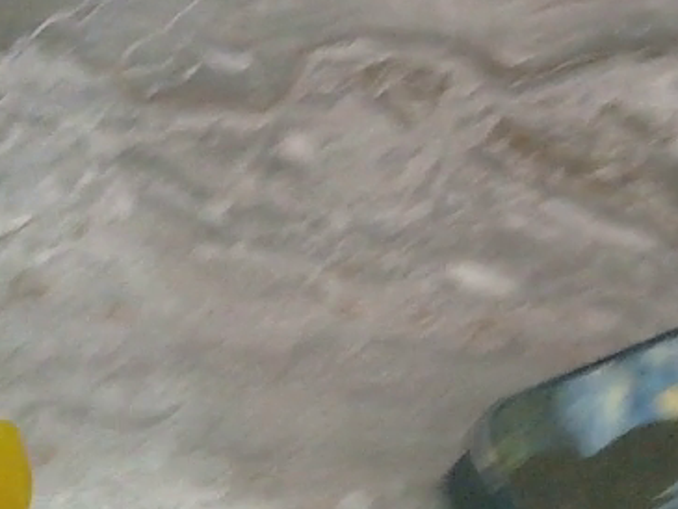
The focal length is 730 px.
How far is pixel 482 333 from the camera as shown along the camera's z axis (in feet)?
1.068

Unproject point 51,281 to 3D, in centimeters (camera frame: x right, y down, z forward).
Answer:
(-12.6, 1.1, 32.7)

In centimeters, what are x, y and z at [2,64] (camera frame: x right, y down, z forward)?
(-17.7, -10.0, 38.3)

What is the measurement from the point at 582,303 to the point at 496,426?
5.00 inches

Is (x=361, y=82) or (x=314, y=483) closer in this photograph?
(x=314, y=483)

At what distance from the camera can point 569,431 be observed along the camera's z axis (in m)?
0.230

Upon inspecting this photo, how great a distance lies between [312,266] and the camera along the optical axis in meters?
0.337

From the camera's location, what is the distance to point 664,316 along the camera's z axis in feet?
1.094

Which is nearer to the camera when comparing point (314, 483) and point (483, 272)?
point (314, 483)

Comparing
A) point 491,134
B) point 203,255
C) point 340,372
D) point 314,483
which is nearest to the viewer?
point 314,483

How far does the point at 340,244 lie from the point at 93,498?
0.145m

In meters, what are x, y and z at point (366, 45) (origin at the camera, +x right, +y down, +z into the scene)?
(0.016, -0.118, 0.404)

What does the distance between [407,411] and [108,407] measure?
0.121 meters

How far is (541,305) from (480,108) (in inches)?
4.57

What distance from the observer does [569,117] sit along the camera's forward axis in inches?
15.24

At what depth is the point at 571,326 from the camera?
0.329 m

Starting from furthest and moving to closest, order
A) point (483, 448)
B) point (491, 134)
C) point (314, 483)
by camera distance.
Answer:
point (491, 134), point (314, 483), point (483, 448)

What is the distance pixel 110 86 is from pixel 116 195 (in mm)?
69

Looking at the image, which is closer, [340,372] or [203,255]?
[340,372]

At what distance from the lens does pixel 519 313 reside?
0.331 metres

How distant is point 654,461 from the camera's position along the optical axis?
0.226 meters

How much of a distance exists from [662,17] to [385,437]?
0.312 metres

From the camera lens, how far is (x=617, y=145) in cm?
38.0
